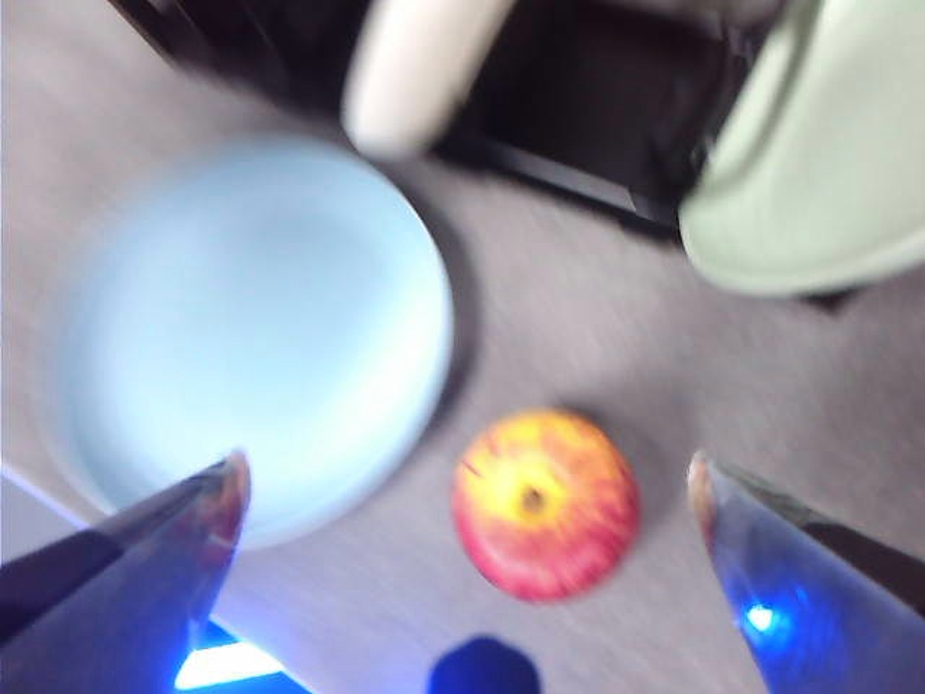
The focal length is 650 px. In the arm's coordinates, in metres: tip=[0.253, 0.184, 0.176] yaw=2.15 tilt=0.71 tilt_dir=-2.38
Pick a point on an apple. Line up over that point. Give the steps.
Apple: at (548, 500)
Going straight down, the gripper lands at: (515, 511)
Offset right in the picture ~ 0.012 m
Offset up in the picture ~ 0.003 m
Picture right, in the arm's axes = (cos(yaw), sin(yaw)) = (cos(2.15), sin(2.15)) = (-0.547, 0.837)
Picture up, in the arm's axes = (-sin(yaw), cos(yaw)) = (-0.837, -0.547)
Move = offset right * picture right + offset up * picture up = 0.012 * (-0.547, 0.837) + 0.003 * (-0.837, -0.547) = (-0.009, 0.008) m
Target = tip + move = (0.253, 0.184) + (-0.009, 0.008) = (0.244, 0.192) m
Distance to move = sqrt((-0.009)**2 + 0.008**2) = 0.012 m
Lined up before moving (within 0.02 m)? 0.012 < 0.02, so yes
